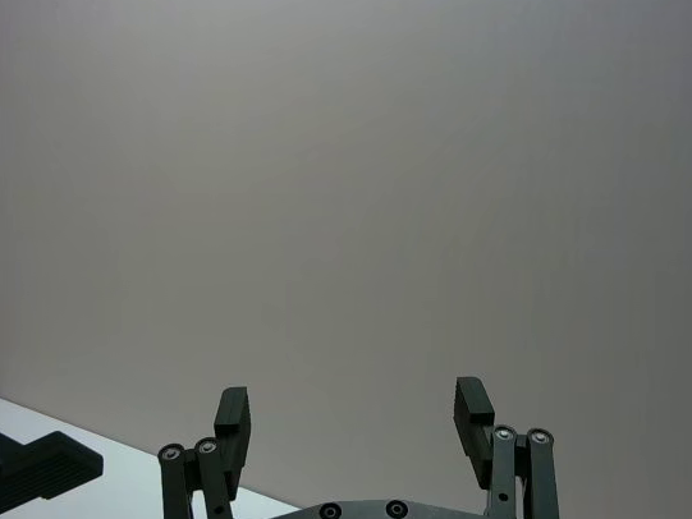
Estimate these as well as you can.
Prompt: For this image, determine the depth of pixel (531, 95). A rough figure will do. Spell it out.
Response: Three hundred seventy-eight millimetres.

Prompt: For this image, determine the depth of pixel (99, 284). A rough figure will do. Spell it out.
Response: Six hundred thirty-nine millimetres.

Prompt: For this image, determine the depth of pixel (128, 373). A rough figure will do. Spell it out.
Response: Six hundred thirty-nine millimetres.

Prompt: For this image, determine the depth of pixel (40, 105). A rough figure will do. Spell it out.
Response: Six hundred forty millimetres.

Prompt: For this image, determine the depth of pixel (166, 142). A rough figure will do. Spell it out.
Response: Five hundred fifty-four millimetres.

Prompt: For this image, determine the depth of pixel (257, 251). A rough figure will do. Spell it out.
Response: Five hundred twenty-one millimetres.

Prompt: How far away from the viewer does pixel (262, 487) sit? A rough figure will do. Spell it out.
Response: Five hundred sixty-four millimetres.

Prompt: From pixel (99, 284), how far is pixel (531, 95)? A rough figure will do. Spell it out.
Response: Five hundred forty-eight millimetres.

